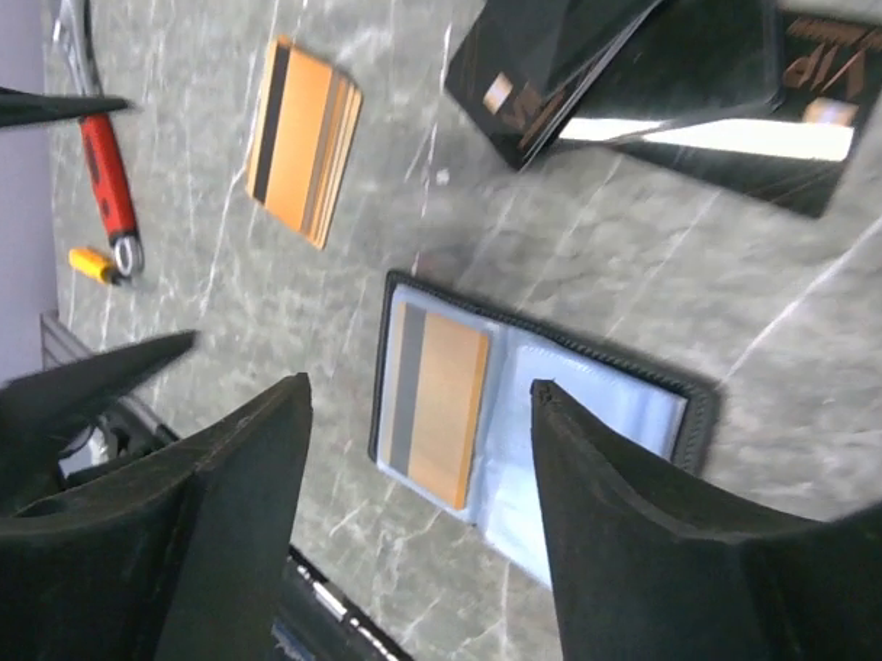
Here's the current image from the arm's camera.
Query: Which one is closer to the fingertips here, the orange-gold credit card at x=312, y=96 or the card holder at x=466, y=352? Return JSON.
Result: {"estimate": "card holder"}
